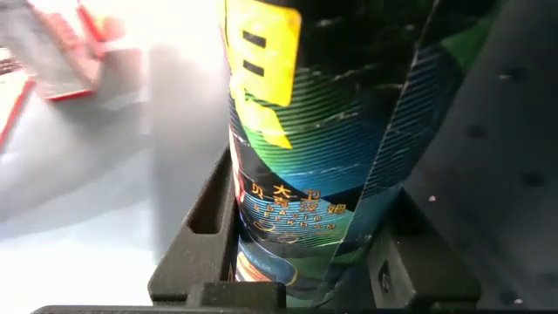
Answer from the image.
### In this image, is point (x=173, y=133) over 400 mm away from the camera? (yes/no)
no

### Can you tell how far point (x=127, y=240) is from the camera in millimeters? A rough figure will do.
204 mm

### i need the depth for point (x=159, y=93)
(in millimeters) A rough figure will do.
317 mm

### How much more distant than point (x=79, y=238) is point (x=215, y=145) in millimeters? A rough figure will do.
57 mm

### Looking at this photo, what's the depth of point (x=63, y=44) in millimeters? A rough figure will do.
275 mm

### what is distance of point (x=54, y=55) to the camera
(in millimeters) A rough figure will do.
279 mm

